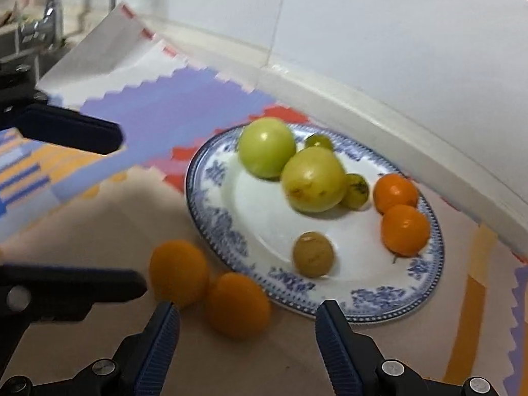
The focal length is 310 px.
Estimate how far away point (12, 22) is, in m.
0.65
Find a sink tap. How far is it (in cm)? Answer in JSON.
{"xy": [46, 31], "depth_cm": 46.4}
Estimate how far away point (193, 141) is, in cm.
28.4
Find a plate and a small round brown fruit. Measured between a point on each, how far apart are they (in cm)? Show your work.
Plate: at (241, 213), depth: about 22.5 cm
Small round brown fruit: at (314, 254), depth: about 18.7 cm
Difference across the image: about 5.2 cm
Depth difference = 22.5 - 18.7 = 3.8 cm
Distance = sqrt(difference across the image^2 + depth difference^2) = sqrt(5.2^2 + 3.8^2) = 6.4 cm
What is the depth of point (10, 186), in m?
0.20
